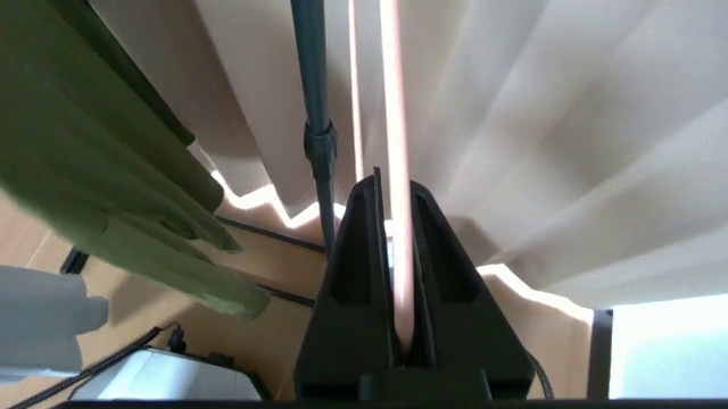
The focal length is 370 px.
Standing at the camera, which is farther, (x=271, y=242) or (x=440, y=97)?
(x=271, y=242)

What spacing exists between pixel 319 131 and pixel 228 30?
0.277 metres

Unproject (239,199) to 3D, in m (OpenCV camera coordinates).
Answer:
(-0.389, -0.021, 1.163)

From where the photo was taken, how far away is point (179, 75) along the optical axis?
66.8 cm

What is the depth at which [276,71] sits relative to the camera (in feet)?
1.938

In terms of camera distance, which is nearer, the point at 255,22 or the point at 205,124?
the point at 255,22

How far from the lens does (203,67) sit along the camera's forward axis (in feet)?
2.183

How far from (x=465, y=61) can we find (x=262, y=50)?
0.296 metres

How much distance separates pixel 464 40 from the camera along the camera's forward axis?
488 millimetres

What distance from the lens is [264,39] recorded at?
0.523 m

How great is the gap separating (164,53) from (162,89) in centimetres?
10.1

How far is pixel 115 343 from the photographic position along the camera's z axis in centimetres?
101.0

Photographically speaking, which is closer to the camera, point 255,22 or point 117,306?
point 255,22

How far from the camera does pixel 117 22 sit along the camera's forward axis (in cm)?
53.4

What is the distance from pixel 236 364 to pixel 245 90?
760 millimetres

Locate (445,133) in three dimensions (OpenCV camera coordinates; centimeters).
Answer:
(15.1, -13.3, 67.6)

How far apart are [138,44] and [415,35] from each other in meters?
0.440

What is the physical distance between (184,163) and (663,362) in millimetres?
1205

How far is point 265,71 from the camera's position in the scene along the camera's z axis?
0.581 metres

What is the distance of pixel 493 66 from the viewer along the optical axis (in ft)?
1.668

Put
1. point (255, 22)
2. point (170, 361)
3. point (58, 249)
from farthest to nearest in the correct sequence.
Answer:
point (58, 249) → point (170, 361) → point (255, 22)

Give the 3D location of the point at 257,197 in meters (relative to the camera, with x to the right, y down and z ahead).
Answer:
(-0.333, -0.028, 1.169)

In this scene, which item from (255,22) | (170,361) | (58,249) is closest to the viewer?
(255,22)
